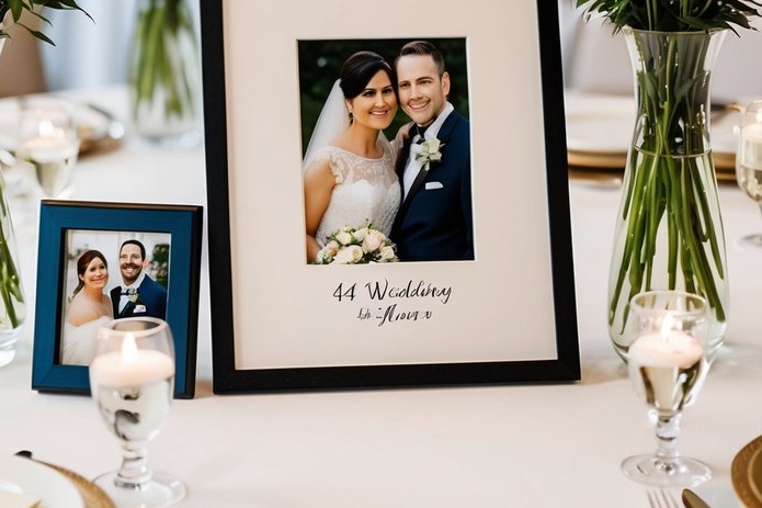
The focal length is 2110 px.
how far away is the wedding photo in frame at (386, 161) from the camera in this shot about 1.28 m
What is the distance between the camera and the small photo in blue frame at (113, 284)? about 1.26 m
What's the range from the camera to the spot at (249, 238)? about 1.27 m
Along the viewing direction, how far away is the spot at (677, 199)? about 1.27 m
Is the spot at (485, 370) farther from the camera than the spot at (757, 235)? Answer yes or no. no
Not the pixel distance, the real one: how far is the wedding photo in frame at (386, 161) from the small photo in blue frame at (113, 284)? about 0.18 m
